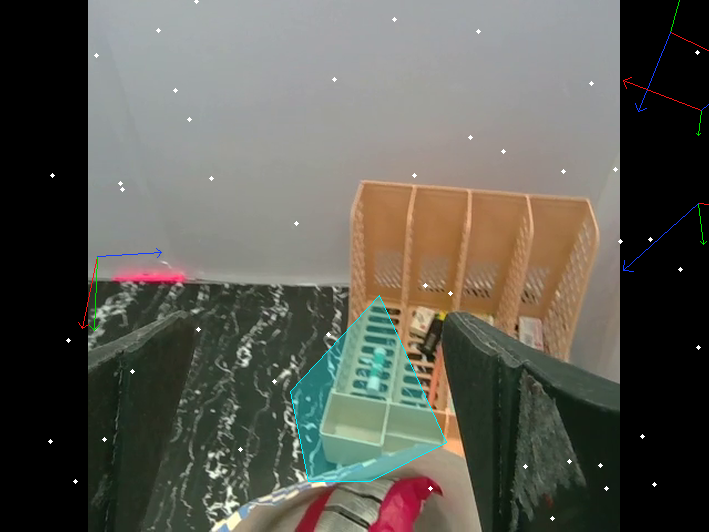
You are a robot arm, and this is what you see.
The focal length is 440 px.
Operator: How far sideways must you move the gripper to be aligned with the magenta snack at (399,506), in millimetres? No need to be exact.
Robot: 62 mm right.
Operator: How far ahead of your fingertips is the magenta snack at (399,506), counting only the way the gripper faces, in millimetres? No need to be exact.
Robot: Approximately 6 mm.
